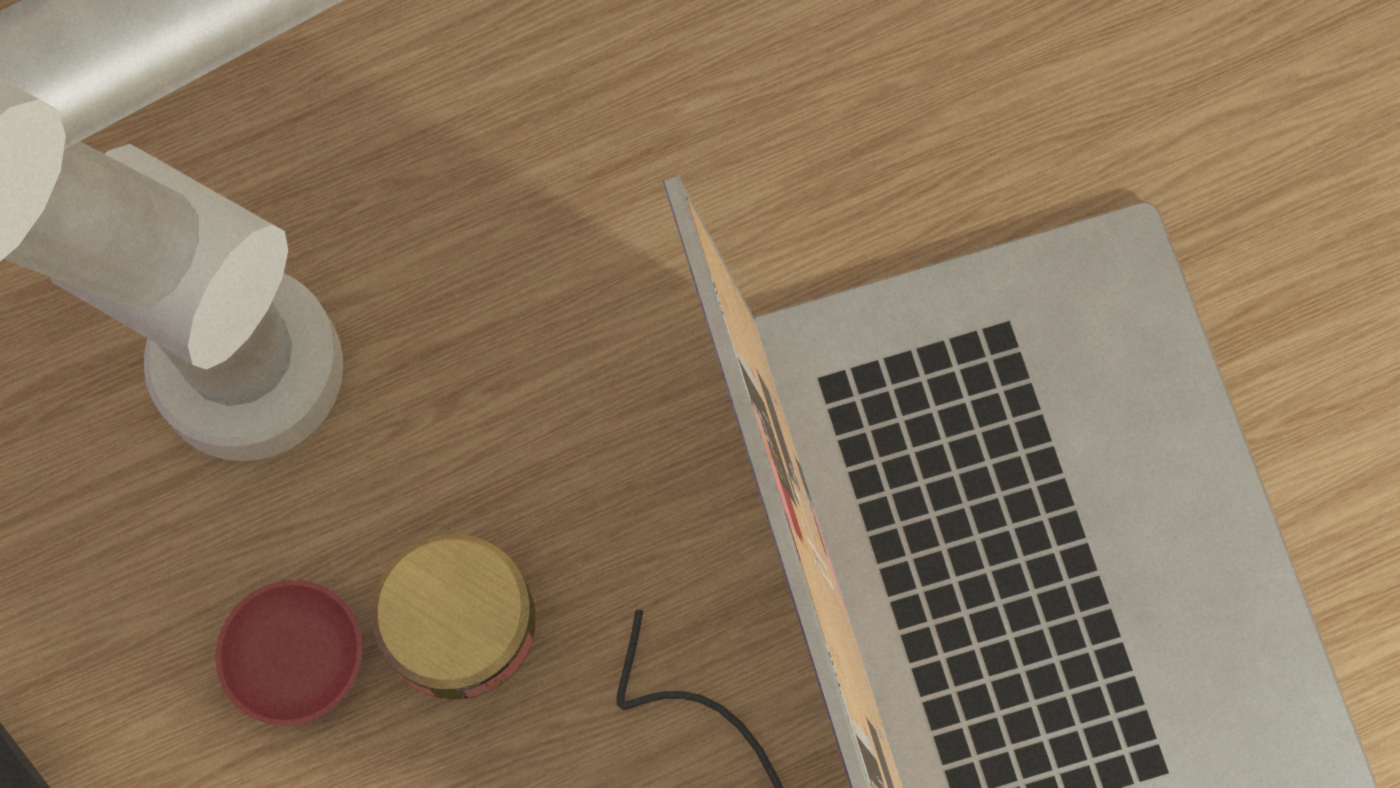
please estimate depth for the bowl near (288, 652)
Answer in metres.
Approximately 1.43 meters
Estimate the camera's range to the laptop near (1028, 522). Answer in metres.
Approximately 1.42 meters
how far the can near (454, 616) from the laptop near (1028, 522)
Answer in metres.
Approximately 0.31 meters
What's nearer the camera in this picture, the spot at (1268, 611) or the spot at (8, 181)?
The spot at (8, 181)
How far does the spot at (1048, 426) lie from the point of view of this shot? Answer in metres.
Approximately 1.43 meters
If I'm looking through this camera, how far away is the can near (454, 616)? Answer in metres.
Approximately 1.40 meters
